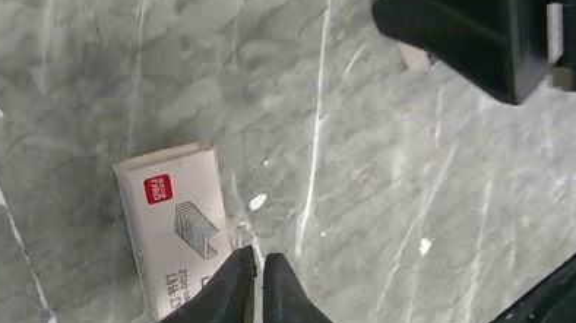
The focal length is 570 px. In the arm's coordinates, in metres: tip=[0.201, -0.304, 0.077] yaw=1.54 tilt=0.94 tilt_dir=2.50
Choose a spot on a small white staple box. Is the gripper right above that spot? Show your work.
Small white staple box: pixel (171, 187)
Going straight down, the gripper lands at: (175, 231)
Error right in the picture ~ -0.001 m
Error up in the picture ~ 0.014 m
Picture right, in the arm's axes = (cos(yaw), sin(yaw)) = (cos(1.54), sin(1.54)) = (0.031, 1.000)
Picture up, in the arm's axes = (-sin(yaw), cos(yaw)) = (-1.000, 0.031)
Move = error right * picture right + error up * picture up = -0.001 * (0.031, 1.000) + 0.014 * (-1.000, 0.031) = (-0.014, -0.001) m
Target = tip + move = (0.201, -0.304) + (-0.014, -0.001) = (0.187, -0.305) m
Length of the move = sqrt((-0.014)**2 + (-0.001)**2) = 0.014 m
Lined up (within 0.02 m)? 0.014 < 0.02, so yes
